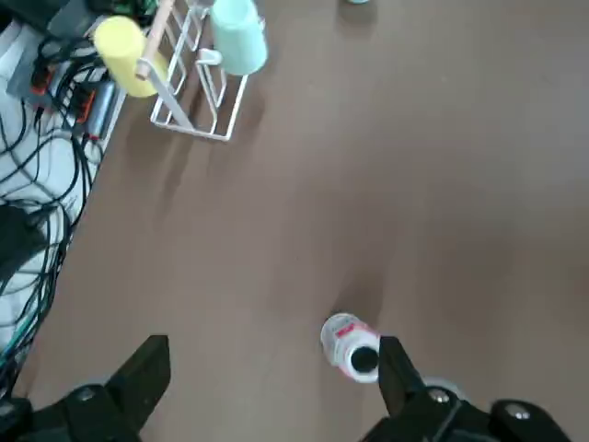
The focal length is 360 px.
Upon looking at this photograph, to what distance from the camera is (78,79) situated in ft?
1.93

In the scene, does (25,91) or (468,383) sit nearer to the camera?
(468,383)

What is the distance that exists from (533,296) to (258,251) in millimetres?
419

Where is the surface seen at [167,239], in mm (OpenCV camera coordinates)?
(-201, 22, 555)

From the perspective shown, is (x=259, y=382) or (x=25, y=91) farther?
(x=25, y=91)

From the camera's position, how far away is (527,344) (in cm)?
51.6

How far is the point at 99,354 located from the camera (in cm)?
52.3

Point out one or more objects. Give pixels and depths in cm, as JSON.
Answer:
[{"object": "bottle", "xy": [352, 346], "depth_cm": 34.2}]

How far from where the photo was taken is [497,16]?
0.62 m

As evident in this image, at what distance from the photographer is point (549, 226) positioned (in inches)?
21.63

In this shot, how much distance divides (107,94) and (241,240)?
339 mm

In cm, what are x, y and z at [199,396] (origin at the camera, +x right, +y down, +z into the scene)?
(-13.9, 24.5, 51.0)

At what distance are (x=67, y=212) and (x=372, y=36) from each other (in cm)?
59.0

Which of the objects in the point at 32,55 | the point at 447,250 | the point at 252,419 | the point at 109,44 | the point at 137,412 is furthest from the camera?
the point at 32,55

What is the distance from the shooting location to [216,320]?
530 millimetres

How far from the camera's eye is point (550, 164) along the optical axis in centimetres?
56.9

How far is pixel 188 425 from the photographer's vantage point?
1.650 feet

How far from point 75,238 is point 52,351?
0.561 feet
